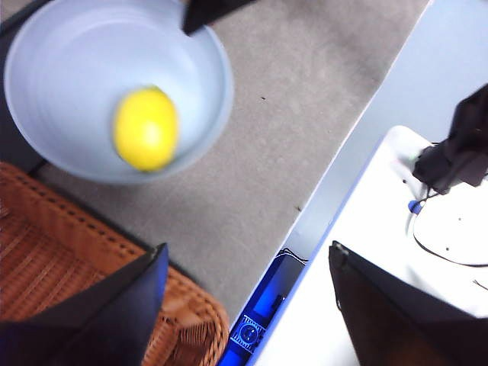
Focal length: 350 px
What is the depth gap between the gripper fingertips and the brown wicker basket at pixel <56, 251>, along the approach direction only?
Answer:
0.196m
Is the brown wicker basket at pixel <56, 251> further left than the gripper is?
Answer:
yes
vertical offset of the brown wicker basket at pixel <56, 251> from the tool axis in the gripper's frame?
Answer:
down 0.119m
